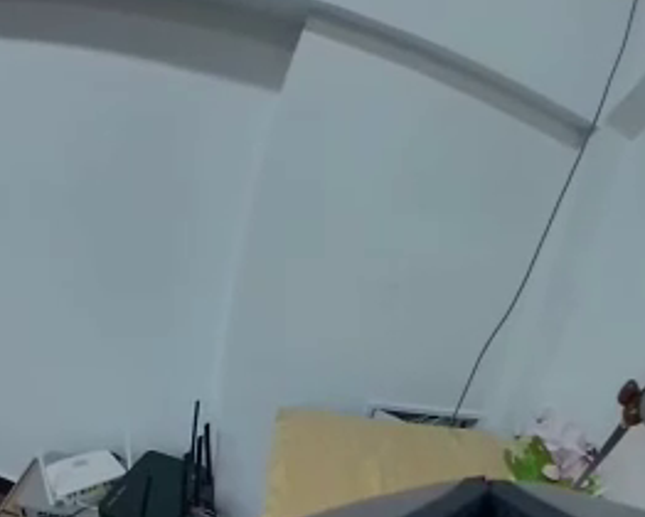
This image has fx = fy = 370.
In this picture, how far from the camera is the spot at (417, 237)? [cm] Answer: 77.1 cm
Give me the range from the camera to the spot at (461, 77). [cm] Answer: 70.6 cm
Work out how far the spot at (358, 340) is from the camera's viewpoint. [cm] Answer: 81.8 cm
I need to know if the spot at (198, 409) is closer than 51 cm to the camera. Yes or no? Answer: no
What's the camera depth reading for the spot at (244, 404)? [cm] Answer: 85.3 cm
